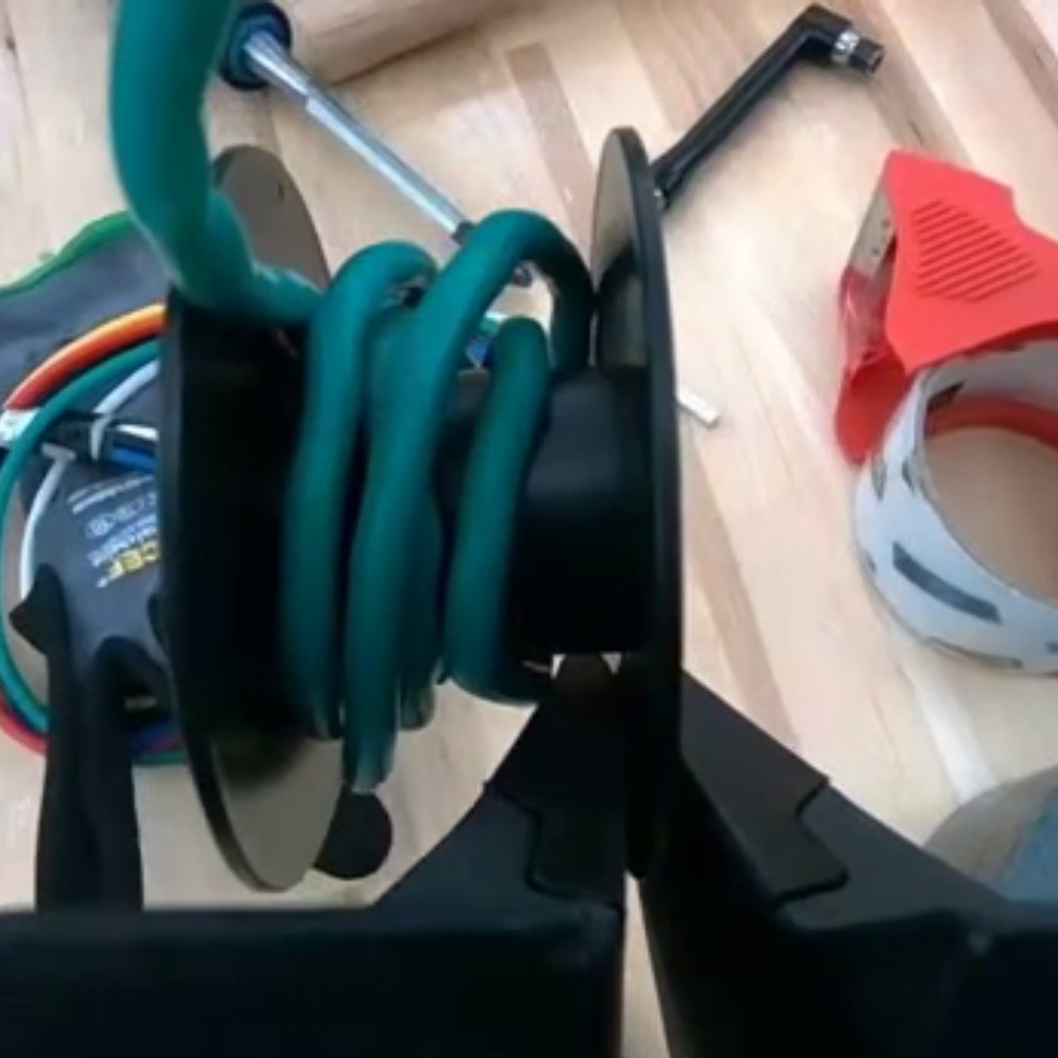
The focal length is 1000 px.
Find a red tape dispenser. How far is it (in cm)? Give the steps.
Location: (1001, 334)
Edge pixels: (1003, 669), (1054, 244)
Apparent size = √((1054 − 1003)² + (669 − 244)²) = 428 px
Actual size ≈ 10.6 cm
Distance = focal length × actual size ÷ apparent size = 1000 × 10.6 ÷ 428 = 24.8 cm
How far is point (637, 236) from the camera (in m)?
0.096
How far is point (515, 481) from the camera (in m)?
0.100
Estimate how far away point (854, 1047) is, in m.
0.049
